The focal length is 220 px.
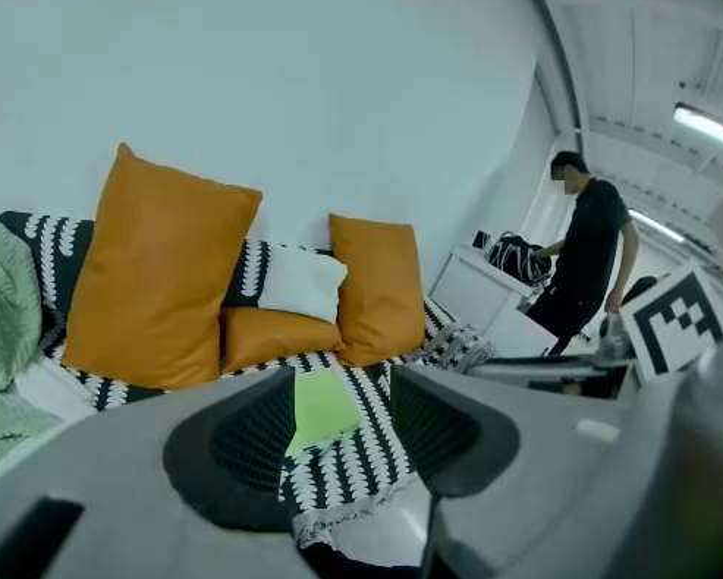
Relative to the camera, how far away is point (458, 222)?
1177 millimetres

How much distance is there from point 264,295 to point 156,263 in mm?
310

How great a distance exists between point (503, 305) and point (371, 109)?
3.628 feet

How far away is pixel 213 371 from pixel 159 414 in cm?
51.6

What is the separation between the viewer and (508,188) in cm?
175.2

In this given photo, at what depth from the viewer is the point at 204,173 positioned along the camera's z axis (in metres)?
0.45

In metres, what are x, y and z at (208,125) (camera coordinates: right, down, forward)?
(-0.379, -0.405, 0.384)

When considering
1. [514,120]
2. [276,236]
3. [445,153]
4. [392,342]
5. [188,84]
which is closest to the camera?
[188,84]

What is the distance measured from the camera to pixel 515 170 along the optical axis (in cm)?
169.5

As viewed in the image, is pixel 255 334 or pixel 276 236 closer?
pixel 255 334

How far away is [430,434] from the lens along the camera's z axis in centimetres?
8.9

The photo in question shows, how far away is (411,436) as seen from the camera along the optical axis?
10.4cm

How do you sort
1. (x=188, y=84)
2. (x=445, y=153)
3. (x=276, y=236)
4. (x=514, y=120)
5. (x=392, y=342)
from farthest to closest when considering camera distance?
(x=514, y=120), (x=445, y=153), (x=392, y=342), (x=276, y=236), (x=188, y=84)

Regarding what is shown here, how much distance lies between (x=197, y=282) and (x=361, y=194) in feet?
1.96

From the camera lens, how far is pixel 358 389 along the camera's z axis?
0.64 meters

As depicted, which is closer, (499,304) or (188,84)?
(188,84)

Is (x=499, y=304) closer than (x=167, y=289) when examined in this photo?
No

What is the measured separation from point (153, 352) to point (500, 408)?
0.53 m

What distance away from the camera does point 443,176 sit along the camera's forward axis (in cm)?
92.9

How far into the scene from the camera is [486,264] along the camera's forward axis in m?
1.14

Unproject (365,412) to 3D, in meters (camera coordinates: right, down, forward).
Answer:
(0.016, 0.342, 0.583)

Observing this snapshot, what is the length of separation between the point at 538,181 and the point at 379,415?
3.10 meters

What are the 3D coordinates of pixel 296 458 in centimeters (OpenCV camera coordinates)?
(-12.9, 36.5, 40.8)
